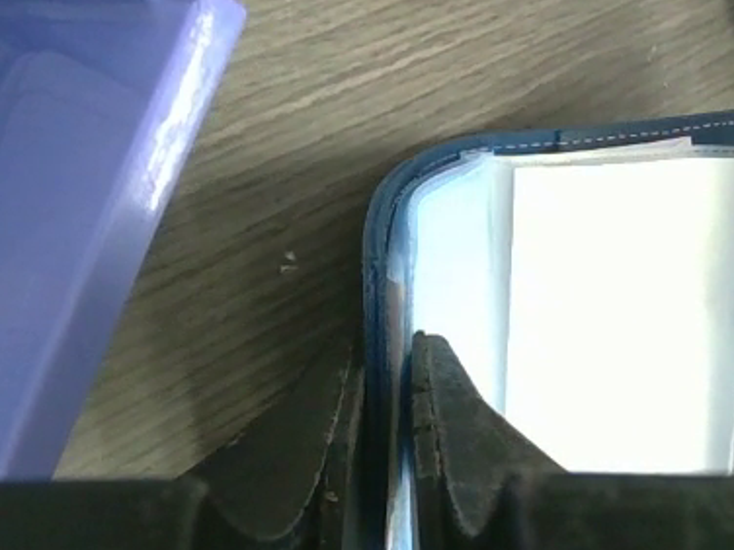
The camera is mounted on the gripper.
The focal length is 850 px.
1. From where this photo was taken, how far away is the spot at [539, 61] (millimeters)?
about 192 mm
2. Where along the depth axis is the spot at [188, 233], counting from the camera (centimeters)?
about 15 cm
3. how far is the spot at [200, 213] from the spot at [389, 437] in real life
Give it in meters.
about 0.05 m
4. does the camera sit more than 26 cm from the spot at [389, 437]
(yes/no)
no
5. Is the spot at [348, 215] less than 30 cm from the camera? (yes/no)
yes
